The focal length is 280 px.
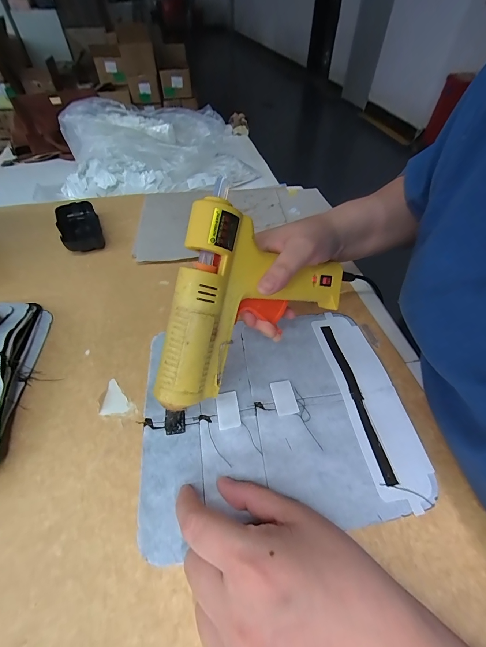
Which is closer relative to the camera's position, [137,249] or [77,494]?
[77,494]

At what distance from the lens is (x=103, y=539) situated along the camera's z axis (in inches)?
7.62

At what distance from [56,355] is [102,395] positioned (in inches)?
3.18

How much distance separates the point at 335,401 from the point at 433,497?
0.094 metres

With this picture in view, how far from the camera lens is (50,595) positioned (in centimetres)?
17.6

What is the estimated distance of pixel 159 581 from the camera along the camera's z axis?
0.592 feet

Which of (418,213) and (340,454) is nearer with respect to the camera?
(340,454)

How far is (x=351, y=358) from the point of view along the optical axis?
29.2 centimetres

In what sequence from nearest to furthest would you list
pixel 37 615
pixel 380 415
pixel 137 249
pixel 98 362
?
1. pixel 37 615
2. pixel 380 415
3. pixel 98 362
4. pixel 137 249

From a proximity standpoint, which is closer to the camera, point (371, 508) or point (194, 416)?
point (371, 508)

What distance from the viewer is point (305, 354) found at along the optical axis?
11.41 inches

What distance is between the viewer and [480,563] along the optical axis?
18.7cm

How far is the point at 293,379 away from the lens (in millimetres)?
267

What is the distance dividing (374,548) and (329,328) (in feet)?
0.632

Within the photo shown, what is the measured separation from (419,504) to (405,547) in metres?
0.030

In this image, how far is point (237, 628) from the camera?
135mm

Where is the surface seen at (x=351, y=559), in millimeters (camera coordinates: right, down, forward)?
(57, 124, 150)

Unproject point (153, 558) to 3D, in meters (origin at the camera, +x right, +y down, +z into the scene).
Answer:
(-0.059, 0.155, 0.188)

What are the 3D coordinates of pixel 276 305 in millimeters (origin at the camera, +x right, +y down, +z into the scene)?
(32, -17, 265)

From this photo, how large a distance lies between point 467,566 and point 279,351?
0.658ft

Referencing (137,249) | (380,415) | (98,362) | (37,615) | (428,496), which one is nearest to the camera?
(37,615)

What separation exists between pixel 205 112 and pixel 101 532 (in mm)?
804

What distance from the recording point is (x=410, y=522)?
0.202 metres
